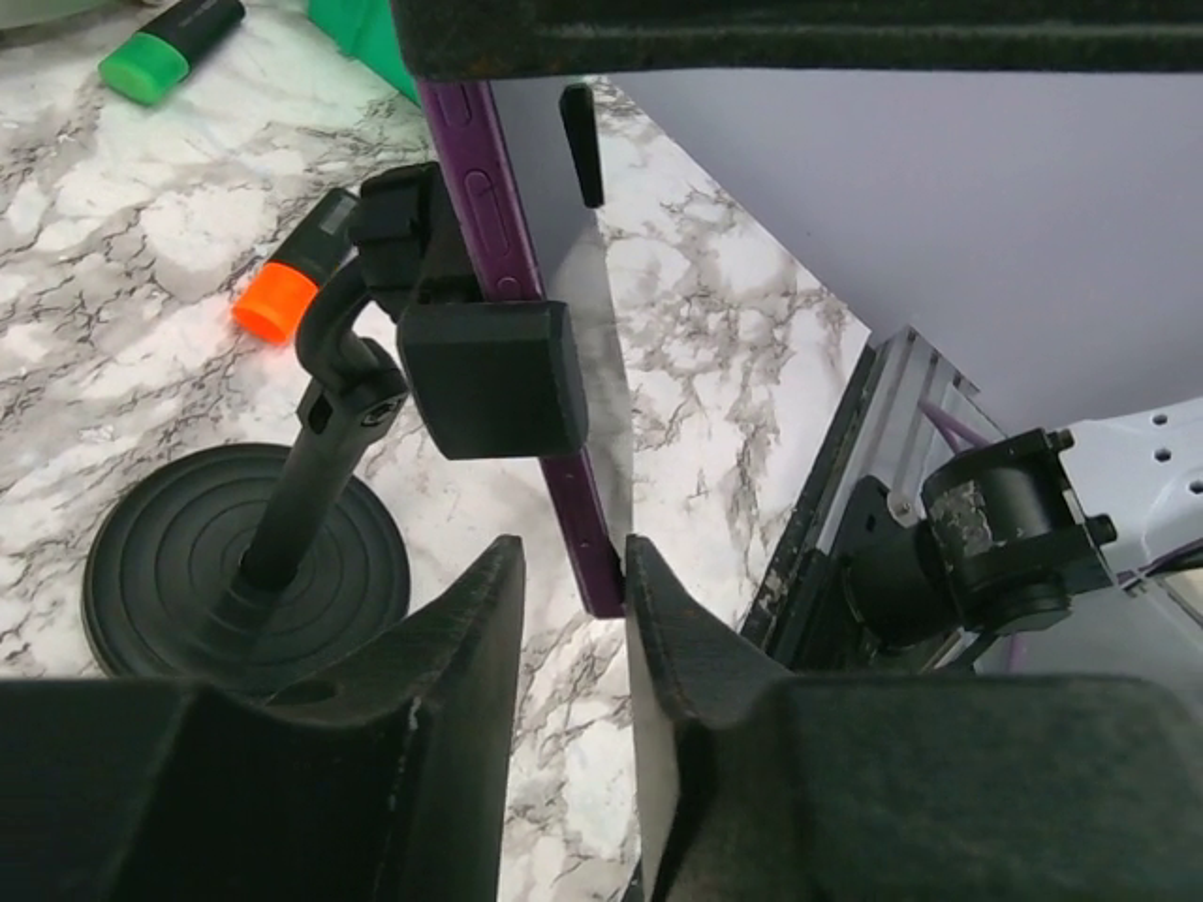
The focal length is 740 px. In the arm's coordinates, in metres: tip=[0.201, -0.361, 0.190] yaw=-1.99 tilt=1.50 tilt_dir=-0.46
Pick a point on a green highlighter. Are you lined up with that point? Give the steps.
Green highlighter: at (181, 36)
Going straight down, the gripper lands at: (574, 553)
Error right in the picture ≈ -0.158 m
Error up in the picture ≈ 0.319 m
Picture right, in the arm's axes = (cos(yaw), sin(yaw)) = (cos(-1.99), sin(-1.99)) = (-0.407, -0.913)
Picture up, in the arm's axes = (-sin(yaw), cos(yaw)) = (0.913, -0.407)
Move = error right × picture right + error up × picture up = -0.158 × (-0.407, -0.913) + 0.319 × (0.913, -0.407) = (0.356, 0.014) m
Goal = tip + move = (0.201, -0.361) + (0.356, 0.014) = (0.557, -0.347) m
Distance to move = √(0.356² + 0.014²) = 0.356 m
Lined up (within 0.02 m)? 0.356 ≥ 0.02, so no
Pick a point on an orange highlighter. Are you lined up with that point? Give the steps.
Orange highlighter: at (273, 305)
Going straight down, the gripper lands at: (574, 553)
Error right in the picture ≈ -0.075 m
Error up in the picture ≈ 0.173 m
Picture right, in the arm's axes = (cos(yaw), sin(yaw)) = (cos(-1.99), sin(-1.99)) = (-0.407, -0.913)
Picture up, in the arm's axes = (-sin(yaw), cos(yaw)) = (0.913, -0.407)
Move = error right × picture right + error up × picture up = -0.075 × (-0.407, -0.913) + 0.173 × (0.913, -0.407) = (0.188, -0.002) m
Goal = tip + move = (0.201, -0.361) + (0.188, -0.002) = (0.389, -0.363) m
Distance to move = √(0.188² + (-0.002)²) = 0.188 m
Lined up (within 0.02 m)? 0.188 ≥ 0.02, so no
